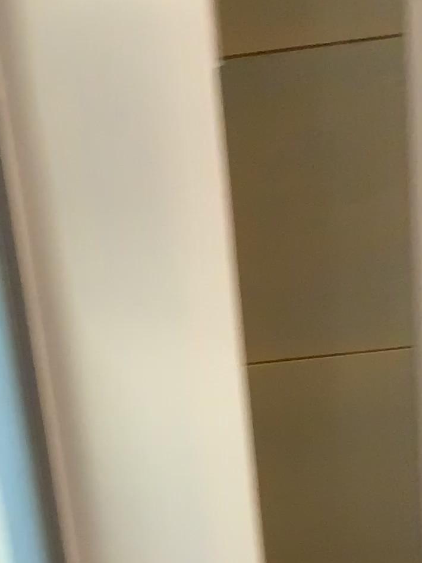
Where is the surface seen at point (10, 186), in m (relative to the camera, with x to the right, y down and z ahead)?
(-0.25, -0.12, 1.17)

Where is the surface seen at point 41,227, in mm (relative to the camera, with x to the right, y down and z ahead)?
(-210, -67, 1180)

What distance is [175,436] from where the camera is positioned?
1.24 m

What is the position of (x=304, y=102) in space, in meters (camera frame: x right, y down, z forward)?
(0.15, -0.29, 1.60)

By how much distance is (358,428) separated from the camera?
1690mm

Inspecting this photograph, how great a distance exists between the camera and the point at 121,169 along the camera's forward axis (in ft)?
3.84

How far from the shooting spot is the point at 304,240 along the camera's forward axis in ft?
5.33

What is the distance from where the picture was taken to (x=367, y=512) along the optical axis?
1.73m

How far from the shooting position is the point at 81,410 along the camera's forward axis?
1.23 meters

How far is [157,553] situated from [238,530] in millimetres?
116

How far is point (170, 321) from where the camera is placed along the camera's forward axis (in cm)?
121

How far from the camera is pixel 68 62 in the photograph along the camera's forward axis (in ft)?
3.75

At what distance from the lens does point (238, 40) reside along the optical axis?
146 centimetres
